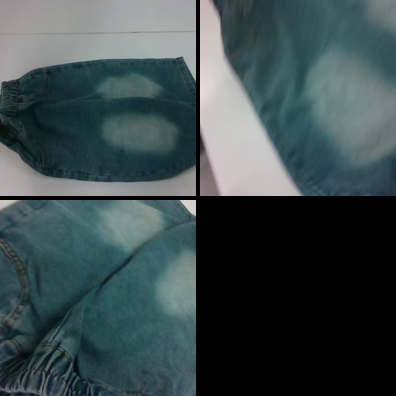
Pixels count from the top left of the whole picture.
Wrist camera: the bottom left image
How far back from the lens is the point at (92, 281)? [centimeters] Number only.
31.9

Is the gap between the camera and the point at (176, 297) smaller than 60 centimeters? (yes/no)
Yes

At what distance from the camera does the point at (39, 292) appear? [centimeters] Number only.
27.7

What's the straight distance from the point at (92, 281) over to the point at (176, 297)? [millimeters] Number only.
143

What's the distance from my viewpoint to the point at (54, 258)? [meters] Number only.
0.304

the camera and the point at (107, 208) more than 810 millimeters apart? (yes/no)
No

